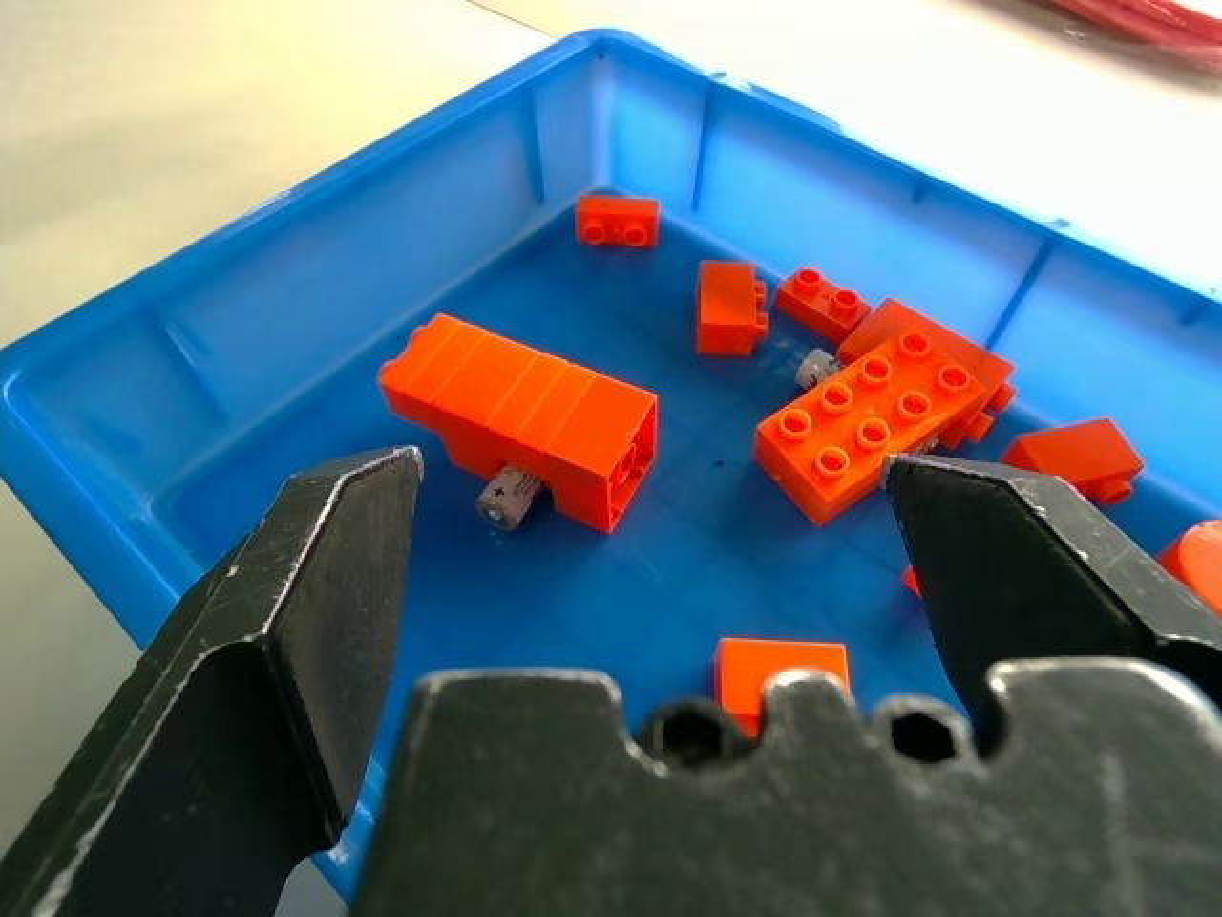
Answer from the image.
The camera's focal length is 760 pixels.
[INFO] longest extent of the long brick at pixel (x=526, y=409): 3in.
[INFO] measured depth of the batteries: 8in.
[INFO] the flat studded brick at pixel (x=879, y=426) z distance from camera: 8in.
